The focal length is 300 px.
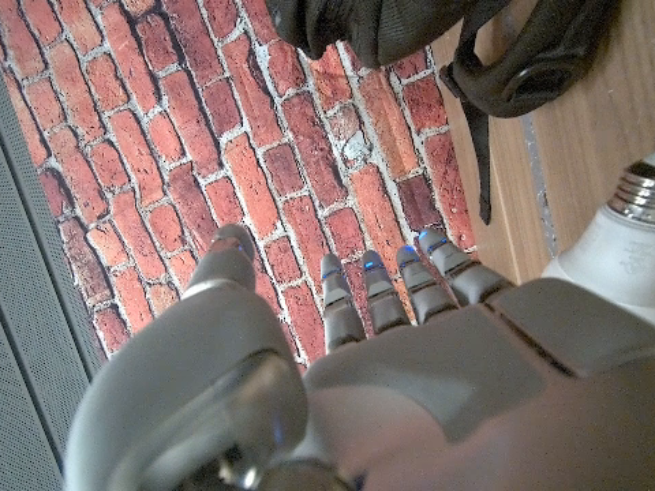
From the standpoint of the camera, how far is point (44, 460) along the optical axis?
45.00 inches

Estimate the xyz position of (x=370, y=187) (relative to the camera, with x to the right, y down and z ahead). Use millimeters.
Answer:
(79, -95, 542)

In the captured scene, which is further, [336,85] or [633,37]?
[336,85]

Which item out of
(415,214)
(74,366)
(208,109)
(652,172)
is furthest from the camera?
(74,366)

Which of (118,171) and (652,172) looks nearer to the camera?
(652,172)

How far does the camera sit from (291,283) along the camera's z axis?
60.3 centimetres

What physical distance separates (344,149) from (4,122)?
4.990 feet

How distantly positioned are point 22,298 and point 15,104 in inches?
33.47

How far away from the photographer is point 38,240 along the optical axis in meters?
1.303

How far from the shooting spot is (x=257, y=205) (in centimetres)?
59.6

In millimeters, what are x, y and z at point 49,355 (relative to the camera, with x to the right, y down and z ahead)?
(-1051, 387, 1234)

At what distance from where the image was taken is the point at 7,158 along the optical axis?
4.187ft

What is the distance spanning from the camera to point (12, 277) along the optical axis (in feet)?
3.916

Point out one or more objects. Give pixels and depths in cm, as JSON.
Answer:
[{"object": "white lightbulb", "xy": [629, 233], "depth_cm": 12.5}]

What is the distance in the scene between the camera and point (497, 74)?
0.166 metres

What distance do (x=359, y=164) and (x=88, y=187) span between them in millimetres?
557

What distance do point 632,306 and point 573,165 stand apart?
4.14 inches

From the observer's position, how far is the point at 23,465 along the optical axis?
109.2 centimetres
